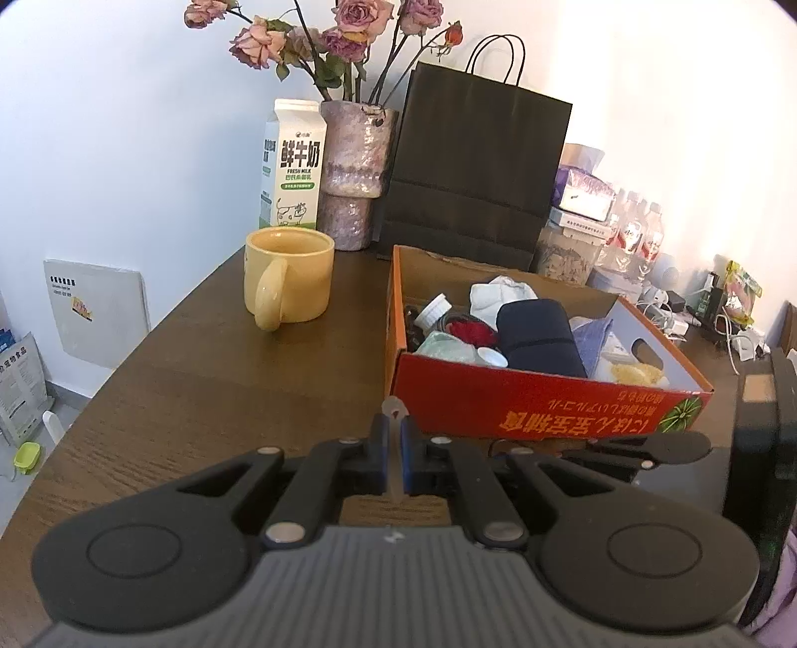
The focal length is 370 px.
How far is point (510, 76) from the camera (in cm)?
53.4
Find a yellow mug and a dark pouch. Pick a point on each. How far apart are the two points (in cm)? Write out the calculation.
Yellow mug: at (289, 284), depth ≈ 35.1 cm
Dark pouch: at (538, 339), depth ≈ 32.2 cm
Gap in the image plane ≈ 24.0 cm
Depth gap = 35.1 - 32.2 = 2.9 cm
Straight-line distance = sqrt(gap in the image plane^2 + depth gap^2) = sqrt(24.0^2 + 2.9^2) = 24.2 cm
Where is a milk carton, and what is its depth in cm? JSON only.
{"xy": [294, 160], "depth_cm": 47.0}
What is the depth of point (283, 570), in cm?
4.7
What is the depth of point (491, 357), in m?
0.32
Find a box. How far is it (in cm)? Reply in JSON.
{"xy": [548, 409], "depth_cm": 26.3}
